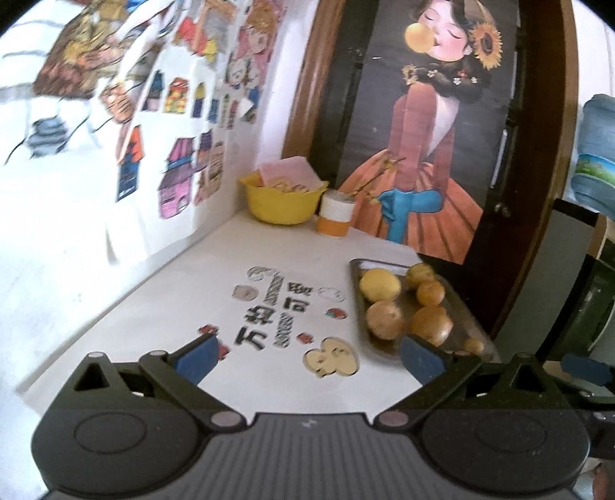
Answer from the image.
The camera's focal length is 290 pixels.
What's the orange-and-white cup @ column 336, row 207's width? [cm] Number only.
7.9
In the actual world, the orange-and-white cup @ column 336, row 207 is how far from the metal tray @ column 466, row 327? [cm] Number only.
40.0
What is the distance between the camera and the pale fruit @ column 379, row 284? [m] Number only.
0.417
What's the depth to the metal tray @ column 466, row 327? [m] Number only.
0.403
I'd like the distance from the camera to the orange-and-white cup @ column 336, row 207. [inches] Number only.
26.1
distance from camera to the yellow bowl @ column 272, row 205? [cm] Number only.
63.5
